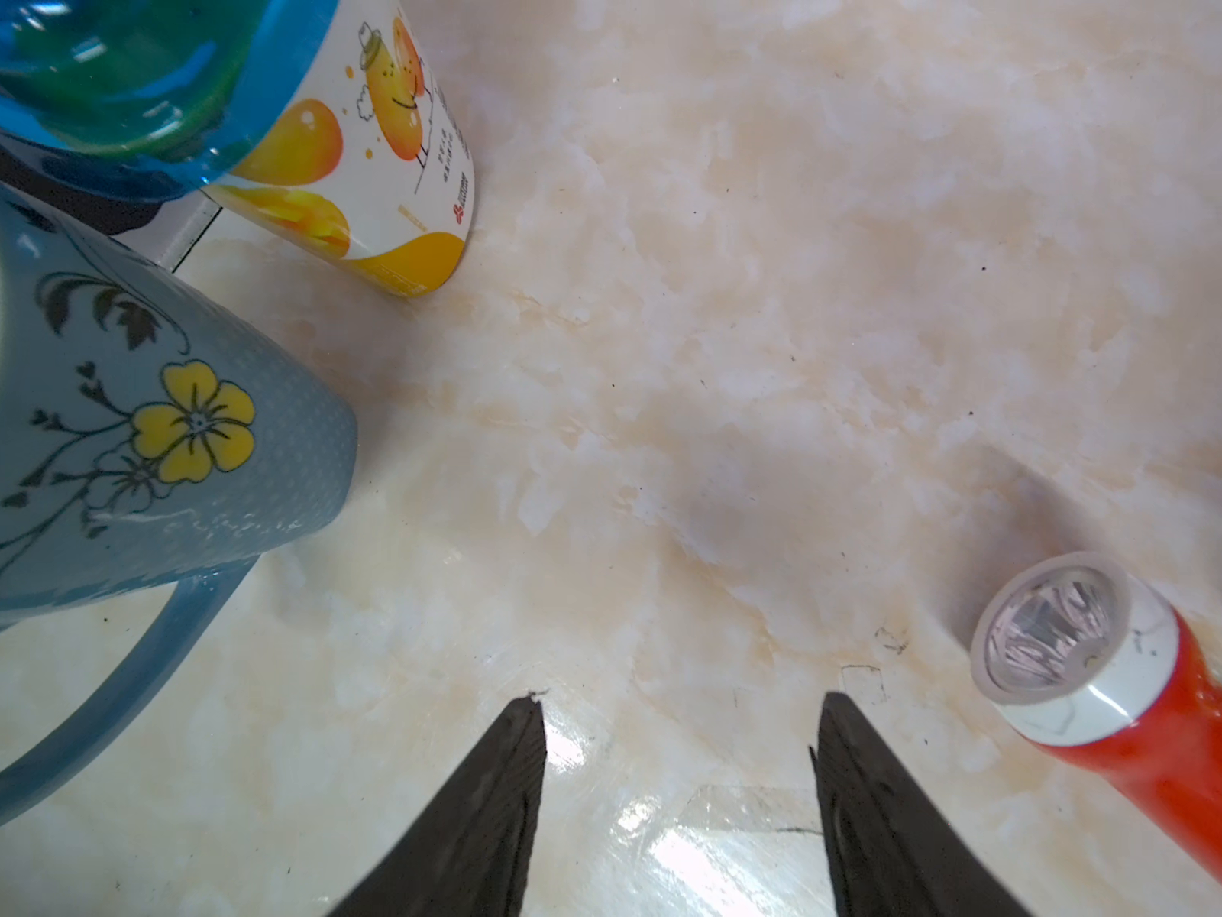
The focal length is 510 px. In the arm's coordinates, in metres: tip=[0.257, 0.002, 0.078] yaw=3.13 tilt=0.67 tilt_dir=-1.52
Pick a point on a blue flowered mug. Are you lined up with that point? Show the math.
Blue flowered mug: at (143, 447)
Where the gripper would land if lowered straight down: (680, 658)
Error right in the image ≈ -0.101 m
Error up in the image ≈ 0.050 m
Image right, in the arm's axes = (cos(yaw), sin(yaw)) = (cos(3.13), sin(3.13)) = (-1.000, 0.012)
Image up, in the arm's axes = (-sin(yaw), cos(yaw)) = (-0.012, -1.000)
Move = error right · image right + error up · image up = -0.101 · (-1.000, 0.012) + 0.050 · (-0.012, -1.000) = (0.100, -0.051) m
Goal = tip + move = (0.257, 0.002) + (0.100, -0.051) = (0.357, -0.049) m
Distance to move = √(0.100² + (-0.051)²) = 0.112 m
Lined up (within 0.02 m)? 0.112 ≥ 0.02, so no
